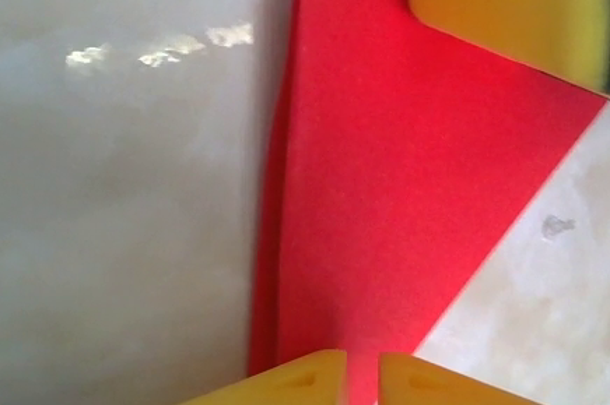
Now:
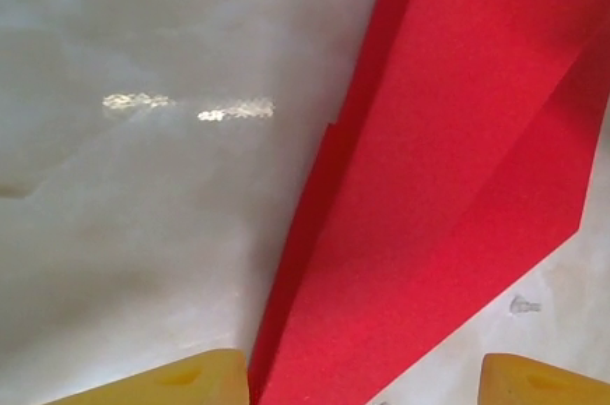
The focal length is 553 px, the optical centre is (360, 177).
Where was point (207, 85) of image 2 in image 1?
[72, 2]
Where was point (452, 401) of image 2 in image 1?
[490, 355]
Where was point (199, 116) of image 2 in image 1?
[70, 54]
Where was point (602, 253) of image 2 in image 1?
out of view
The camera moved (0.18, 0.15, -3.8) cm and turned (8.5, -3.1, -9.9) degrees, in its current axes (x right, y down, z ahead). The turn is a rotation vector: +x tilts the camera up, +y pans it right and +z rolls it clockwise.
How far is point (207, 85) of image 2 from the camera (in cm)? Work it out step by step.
Same point in image 1: (72, 2)
Lens distortion: small
Without the rotation = (72, 2) rotated by (-8.5, 3.1, 9.9) degrees = (144, 51)
Parallax in x = 144 - 207 = -63 px
Pixels from centre = 144 - 360 = -216 px
Depth = (focal length × move right - pixels from centre × move ahead) / parallax = (553 × 0.18 - (-216) × (-3.8)) / (-63) = (99.54 - 820.8) / (-63) = -721.26 / (-63) = 11.4 cm
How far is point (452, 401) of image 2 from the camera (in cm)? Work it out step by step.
Same point in image 1: (490, 355)
Lens distortion: small
Without the rotation = (490, 355) rotated by (-8.5, 3.1, 9.9) degrees = (489, 478)
Parallax in y = 478 - 401 = 77 px
Pixels from centre = 478 - 177 = 301 px
Depth = (focal length × move down - pixels from centre × move ahead) / parallax = (553 × 0.15 - 301 × (-3.8)) / 77 = (82.95 - (-1143.8)) / 77 = 1226.75 / 77 = 15.9 cm
